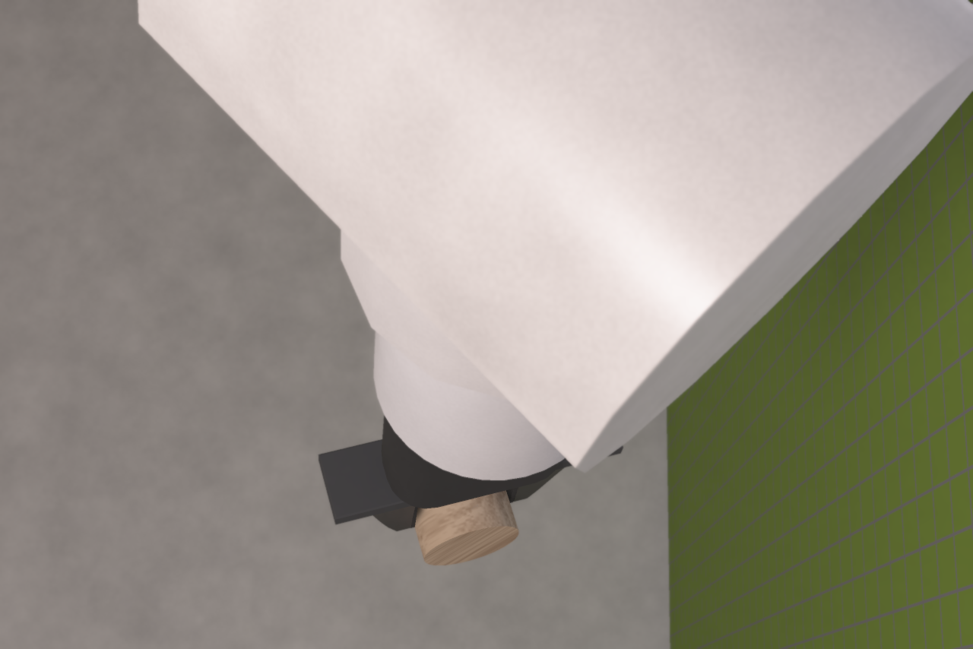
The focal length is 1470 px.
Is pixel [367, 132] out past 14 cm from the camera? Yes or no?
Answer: Yes.
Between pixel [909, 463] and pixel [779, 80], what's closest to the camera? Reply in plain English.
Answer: Pixel [909, 463] and pixel [779, 80] differ in depth, and the closer of them is pixel [779, 80].
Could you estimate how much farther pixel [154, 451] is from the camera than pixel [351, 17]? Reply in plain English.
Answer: The distance from the camera to pixel [154, 451] exceeds that to pixel [351, 17] by 135.9 cm.
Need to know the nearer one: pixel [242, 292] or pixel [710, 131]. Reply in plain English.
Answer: In the comparison between pixel [242, 292] and pixel [710, 131], the closer to the camera is pixel [710, 131].
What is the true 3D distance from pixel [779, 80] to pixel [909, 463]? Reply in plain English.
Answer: The vector from pixel [779, 80] to pixel [909, 463] has a length of 54.9 cm.
